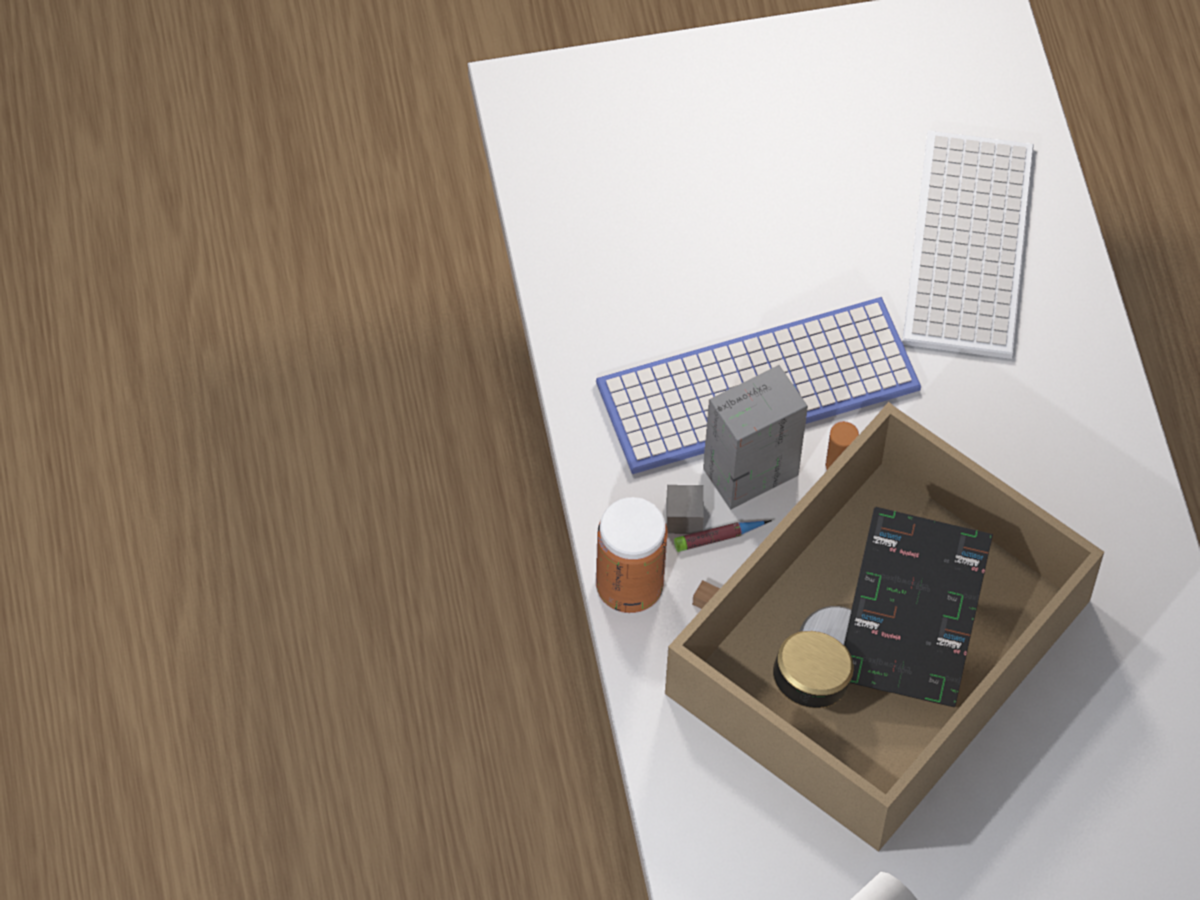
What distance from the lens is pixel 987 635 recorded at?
418.7 cm

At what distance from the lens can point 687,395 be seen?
4318mm

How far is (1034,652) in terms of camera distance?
4.12 m

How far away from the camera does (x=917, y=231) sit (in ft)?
14.56

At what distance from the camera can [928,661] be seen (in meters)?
4.12

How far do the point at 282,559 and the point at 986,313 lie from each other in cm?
111.7

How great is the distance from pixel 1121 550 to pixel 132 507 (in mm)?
1456

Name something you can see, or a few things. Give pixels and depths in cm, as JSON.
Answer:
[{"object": "box", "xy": [754, 436], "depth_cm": 413.6}, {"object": "cube", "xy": [684, 509], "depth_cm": 421.6}]

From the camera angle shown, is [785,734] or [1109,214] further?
[1109,214]

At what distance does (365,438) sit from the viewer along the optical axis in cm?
508.3

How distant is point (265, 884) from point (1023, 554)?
1146 millimetres

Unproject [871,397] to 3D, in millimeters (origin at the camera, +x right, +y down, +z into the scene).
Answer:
(316, -61, 4324)

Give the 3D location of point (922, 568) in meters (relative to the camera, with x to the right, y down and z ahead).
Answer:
(0.359, 0.132, 4.129)

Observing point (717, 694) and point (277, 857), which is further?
point (277, 857)

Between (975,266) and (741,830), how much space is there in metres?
0.78

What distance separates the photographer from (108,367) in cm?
513.1

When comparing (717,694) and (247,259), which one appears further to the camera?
(247,259)

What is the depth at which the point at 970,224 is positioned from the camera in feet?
14.58
